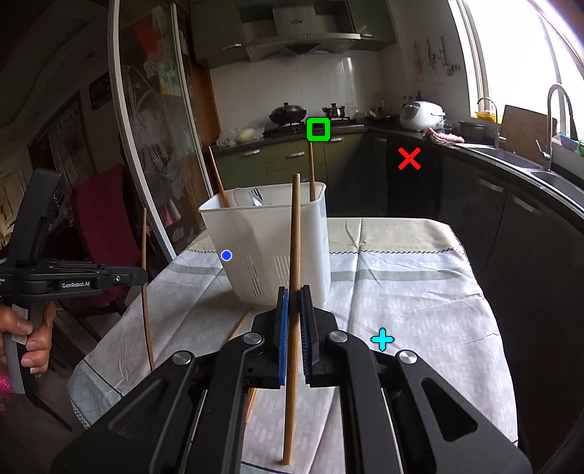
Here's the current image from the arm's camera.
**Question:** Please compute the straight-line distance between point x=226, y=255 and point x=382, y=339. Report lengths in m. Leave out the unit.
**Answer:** 0.219

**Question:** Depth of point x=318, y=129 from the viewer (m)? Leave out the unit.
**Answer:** 1.603

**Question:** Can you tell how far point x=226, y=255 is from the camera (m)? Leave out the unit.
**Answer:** 0.277

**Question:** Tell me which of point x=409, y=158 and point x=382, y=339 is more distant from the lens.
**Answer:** point x=409, y=158

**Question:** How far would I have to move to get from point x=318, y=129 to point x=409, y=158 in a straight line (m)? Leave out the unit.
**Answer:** 0.784

